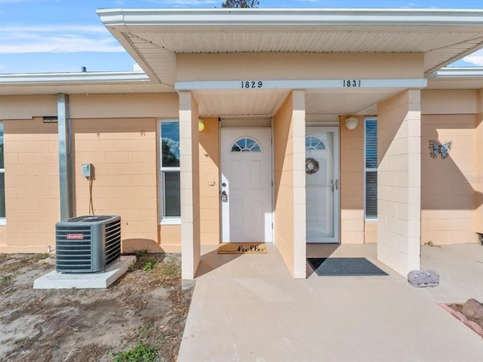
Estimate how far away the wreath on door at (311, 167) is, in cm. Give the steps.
Edge pixels: (311, 157), (311, 174)
Actual size ≈ 30.9 cm
Size in the image = 174 - 157 = 17 px
Focal length ≈ 260 px
Distance = focal length × actual size / size in the image = 260 × 30.9 / 17 = 472.6 cm
